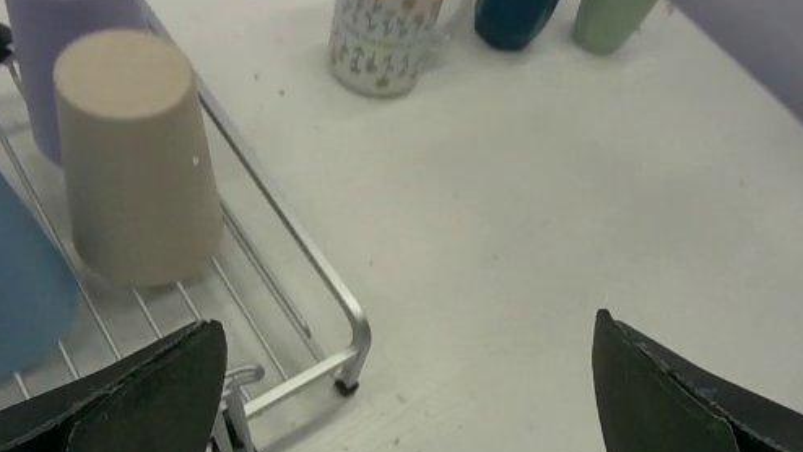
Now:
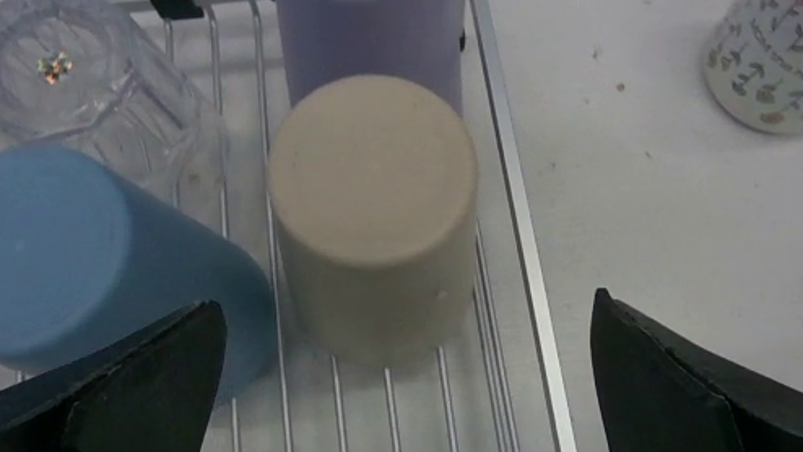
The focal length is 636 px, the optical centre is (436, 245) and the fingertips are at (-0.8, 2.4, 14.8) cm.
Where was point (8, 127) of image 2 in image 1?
out of view
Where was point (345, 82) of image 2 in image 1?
[92, 34]
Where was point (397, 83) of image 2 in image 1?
[126, 30]
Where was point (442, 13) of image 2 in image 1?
[137, 15]
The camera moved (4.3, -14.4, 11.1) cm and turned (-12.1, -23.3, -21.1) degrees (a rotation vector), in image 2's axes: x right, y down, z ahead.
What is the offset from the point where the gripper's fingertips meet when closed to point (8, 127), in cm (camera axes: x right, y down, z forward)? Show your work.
Same point in image 1: out of view, so can't triangulate
Estimated depth ≈ 22.4 cm
Right of the camera ≈ -15.3 cm
Down from the camera ≈ -4.2 cm
Offset = (right, down, depth) - fingertips = (-15.3, -4.2, 22.4) - (-0.8, 2.4, 14.8) = (-14.5, -6.6, 7.6) cm
If I closed now, would that point be between the fingertips? no
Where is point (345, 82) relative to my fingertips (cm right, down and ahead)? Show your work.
Same point in image 1: (92, 34)
Lens distortion: small
Corrected for the turn = (92, 34) rotated by (12.1, 23.3, 21.1) degrees = (475, -164)
Disparity in y = -164 - 82 = -246 px
Pixels from centre = -164 - 245 = -409 px
Depth = (focal length · move down - pixels from centre · move ahead) / disparity = (636 · (-14.4) - (-409) · 11.1) / (-246) = (-9158.4 - (-4539.9)) / (-246) = -4618.5 / (-246) = 18.8 cm
Right of the camera = (x - centre x) · depth / focal length = (345 - 436) · 18.8 / 636 = -2.7 cm
Down from the camera = (y - centre y) · depth / focal length = (82 - 245) · 18.8 / 636 = -4.8 cm
Offset = (right, down, depth) - fingertips = (-2.7, -4.8, 18.8) - (-0.8, 2.4, 14.8) = (-1.9, -7.2, 4.0) cm
If I closed now, would that point be between the fingertips? no
